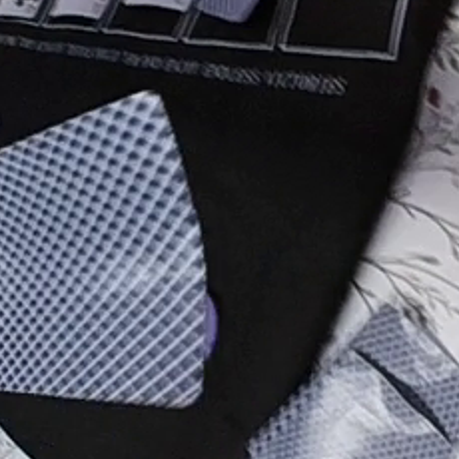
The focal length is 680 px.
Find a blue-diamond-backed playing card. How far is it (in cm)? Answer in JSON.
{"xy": [86, 252], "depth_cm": 14.0}
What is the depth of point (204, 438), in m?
0.297
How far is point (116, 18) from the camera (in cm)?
43.1
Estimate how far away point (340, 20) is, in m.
0.307
